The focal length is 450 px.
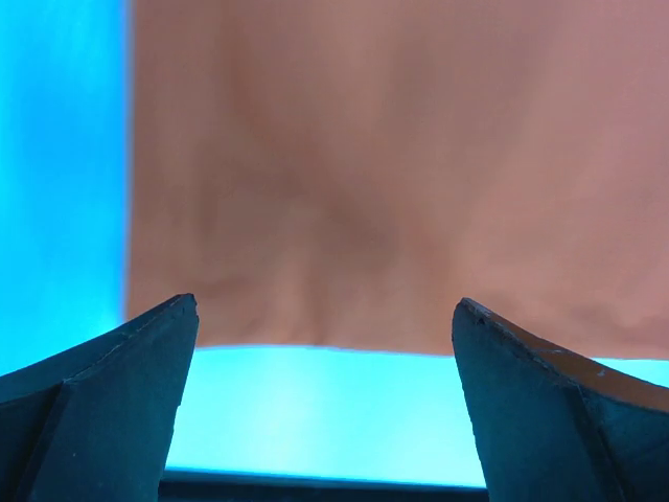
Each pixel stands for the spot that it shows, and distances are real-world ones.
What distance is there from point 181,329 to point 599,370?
10.8cm

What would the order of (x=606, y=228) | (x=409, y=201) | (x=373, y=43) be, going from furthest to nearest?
(x=606, y=228) > (x=409, y=201) > (x=373, y=43)

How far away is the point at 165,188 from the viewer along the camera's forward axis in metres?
0.155

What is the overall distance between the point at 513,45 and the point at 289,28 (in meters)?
0.082

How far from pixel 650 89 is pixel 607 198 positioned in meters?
0.046

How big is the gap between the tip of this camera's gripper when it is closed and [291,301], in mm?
39

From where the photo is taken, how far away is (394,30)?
0.501ft

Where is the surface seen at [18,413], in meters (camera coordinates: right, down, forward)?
(-0.046, 0.023, 0.063)

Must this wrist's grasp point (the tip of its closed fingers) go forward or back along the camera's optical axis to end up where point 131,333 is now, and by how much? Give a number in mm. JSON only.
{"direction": "back", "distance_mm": 41}

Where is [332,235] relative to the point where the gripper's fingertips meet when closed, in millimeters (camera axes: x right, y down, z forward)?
(4, -25, 29)

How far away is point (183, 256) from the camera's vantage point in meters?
0.167

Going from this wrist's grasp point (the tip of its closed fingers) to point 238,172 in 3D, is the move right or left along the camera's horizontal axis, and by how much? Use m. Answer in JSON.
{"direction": "left", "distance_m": 0.029}

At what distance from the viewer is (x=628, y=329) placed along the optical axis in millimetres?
242

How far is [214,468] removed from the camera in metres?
0.214

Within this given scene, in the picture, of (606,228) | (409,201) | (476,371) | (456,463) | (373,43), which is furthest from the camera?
(456,463)

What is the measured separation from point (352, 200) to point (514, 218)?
0.242ft

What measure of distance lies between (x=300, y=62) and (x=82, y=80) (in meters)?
0.069

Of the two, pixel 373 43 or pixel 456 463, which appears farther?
pixel 456 463

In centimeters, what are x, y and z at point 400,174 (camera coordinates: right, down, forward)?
(2.5, -2.9, 17.4)

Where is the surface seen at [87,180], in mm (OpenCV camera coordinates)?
(-83, -24, 148)

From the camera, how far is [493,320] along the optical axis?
12.1 centimetres

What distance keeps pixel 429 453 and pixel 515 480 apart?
159 millimetres

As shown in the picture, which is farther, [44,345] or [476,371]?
[44,345]

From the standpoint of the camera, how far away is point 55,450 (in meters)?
0.072

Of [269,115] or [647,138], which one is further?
[647,138]

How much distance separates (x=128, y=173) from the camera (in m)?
0.150

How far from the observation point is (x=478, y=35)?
0.160 metres
